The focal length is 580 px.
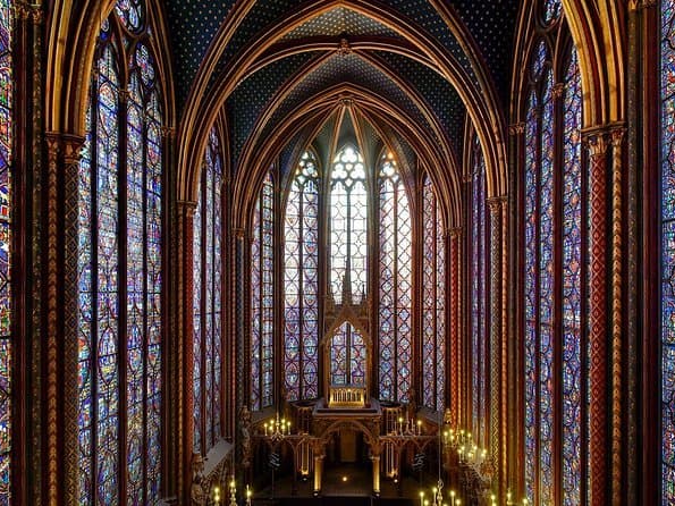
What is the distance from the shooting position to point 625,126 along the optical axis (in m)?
8.42

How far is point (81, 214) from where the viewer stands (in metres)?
10.3

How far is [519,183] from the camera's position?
13992 millimetres

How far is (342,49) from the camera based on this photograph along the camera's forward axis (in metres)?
18.2

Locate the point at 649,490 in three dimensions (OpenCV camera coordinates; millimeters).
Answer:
(4158, 3167, 7654)

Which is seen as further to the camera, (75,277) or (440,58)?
(440,58)

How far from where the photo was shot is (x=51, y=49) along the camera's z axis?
8.55 m

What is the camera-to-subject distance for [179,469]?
1483 centimetres

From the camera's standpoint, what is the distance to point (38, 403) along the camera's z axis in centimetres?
838

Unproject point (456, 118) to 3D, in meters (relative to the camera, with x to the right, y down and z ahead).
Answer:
(4.09, -4.62, 19.80)

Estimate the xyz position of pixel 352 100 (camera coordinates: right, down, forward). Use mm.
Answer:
(573, -5900, 22339)

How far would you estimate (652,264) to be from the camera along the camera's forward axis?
7.59 metres

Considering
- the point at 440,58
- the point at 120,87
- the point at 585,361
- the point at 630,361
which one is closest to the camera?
the point at 630,361

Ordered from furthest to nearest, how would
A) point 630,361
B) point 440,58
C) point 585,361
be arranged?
1. point 440,58
2. point 585,361
3. point 630,361

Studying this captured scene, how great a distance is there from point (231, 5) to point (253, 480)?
1679 centimetres

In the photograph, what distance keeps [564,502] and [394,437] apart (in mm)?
11301

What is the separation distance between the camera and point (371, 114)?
77.8 ft

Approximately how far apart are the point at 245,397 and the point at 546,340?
13.7 metres

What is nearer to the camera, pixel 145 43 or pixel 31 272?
pixel 31 272

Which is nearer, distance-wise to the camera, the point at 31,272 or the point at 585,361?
the point at 31,272

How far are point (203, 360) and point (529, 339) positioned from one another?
971 centimetres

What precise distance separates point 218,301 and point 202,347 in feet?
8.03

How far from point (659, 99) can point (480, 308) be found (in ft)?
36.1
